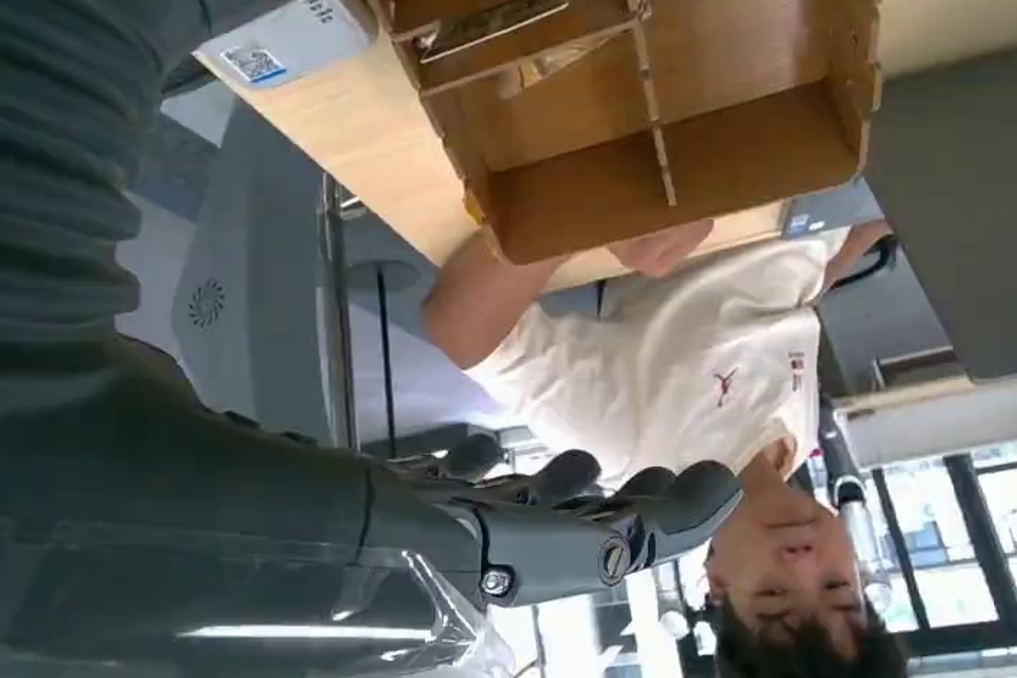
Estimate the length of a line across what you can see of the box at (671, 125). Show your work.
Physical size: about 21.0 cm
Endpoints: (434, 125), (867, 125)
Size in the image = 867 - 434 = 433 px
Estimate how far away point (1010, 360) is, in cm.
33.9
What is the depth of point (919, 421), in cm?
265.4
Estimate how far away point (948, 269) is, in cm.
37.4
